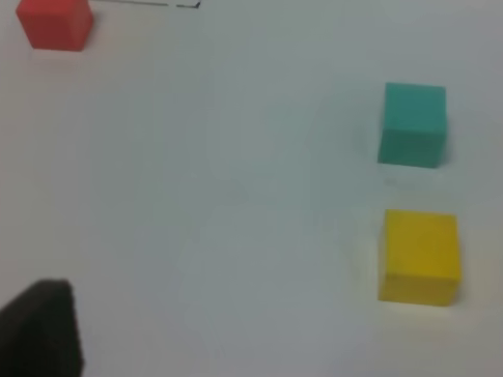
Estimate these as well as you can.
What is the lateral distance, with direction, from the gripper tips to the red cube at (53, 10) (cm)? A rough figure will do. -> 15 cm to the left
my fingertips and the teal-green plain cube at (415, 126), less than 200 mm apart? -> no
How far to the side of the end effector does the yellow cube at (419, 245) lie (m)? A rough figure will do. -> 0.09 m to the right
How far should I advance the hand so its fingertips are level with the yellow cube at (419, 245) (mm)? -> 200 mm
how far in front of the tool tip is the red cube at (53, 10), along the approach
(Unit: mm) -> 388 mm
